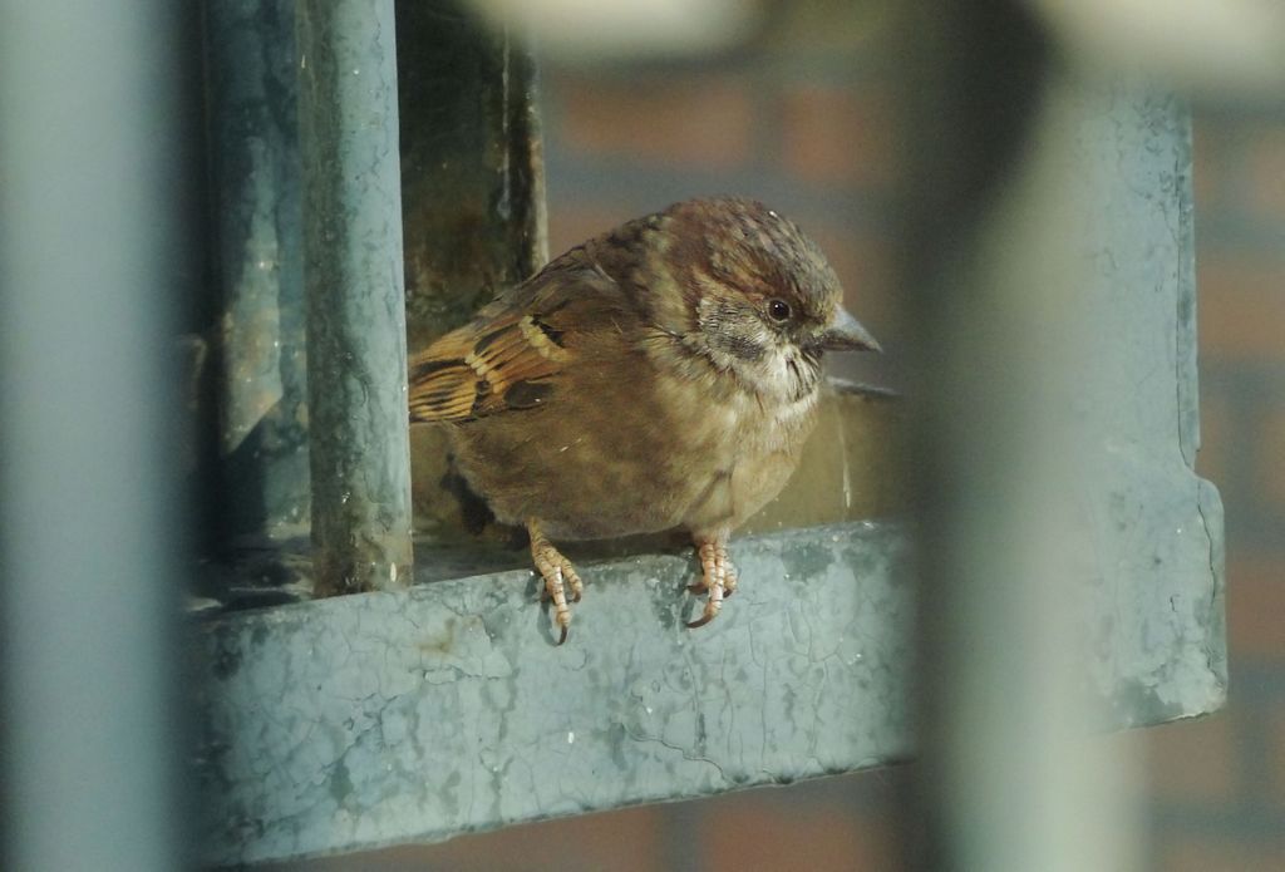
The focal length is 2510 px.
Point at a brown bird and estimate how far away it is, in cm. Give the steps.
Pixel: (641, 383)
Endpoints: (472, 483), (835, 275)
Size in the image = √((835 − 472)² + (483 − 275)²) = 418 px
Actual size ≈ 7.8 cm
Distance = focal length × actual size / size in the image = 2510 × 7.8 / 418 = 46.8 cm
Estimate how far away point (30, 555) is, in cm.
24.2
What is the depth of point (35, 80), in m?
0.24
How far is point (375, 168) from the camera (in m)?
0.32
